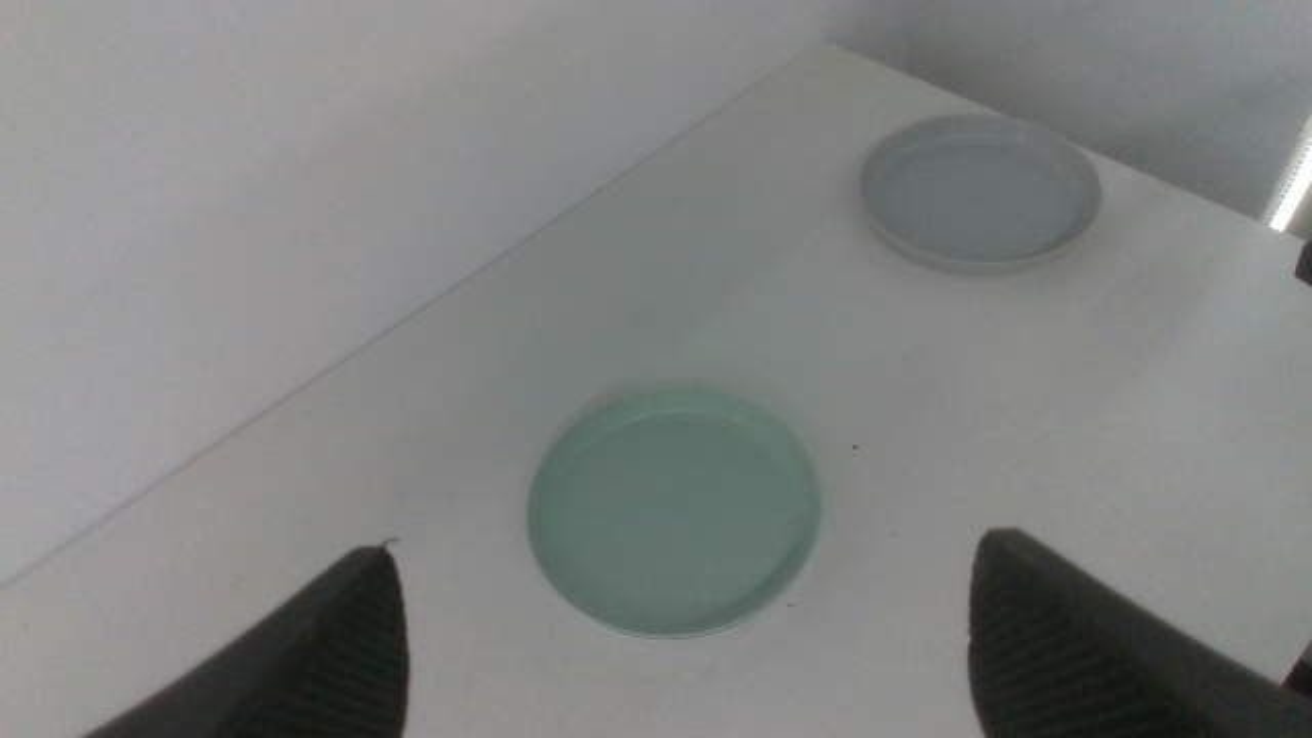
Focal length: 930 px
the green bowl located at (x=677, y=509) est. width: 0.188 meters
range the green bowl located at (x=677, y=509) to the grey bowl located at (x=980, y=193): 0.364 meters
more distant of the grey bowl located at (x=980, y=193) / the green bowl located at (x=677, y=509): the grey bowl
